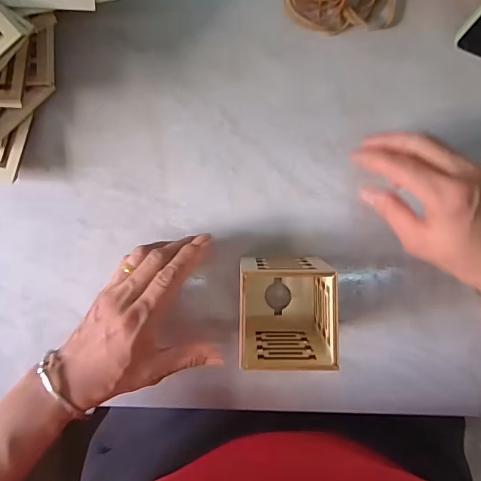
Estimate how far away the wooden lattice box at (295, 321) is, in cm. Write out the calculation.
Edges: (288, 257), (288, 370)
Real size ≈ 9.0 cm
Size in pixels = 370 - 257 = 113 px
Focal length ≈ 390 px
Distance from the camera = focal length × real size / size in pixels = 390 × 9.0 / 113 = 31.1 cm
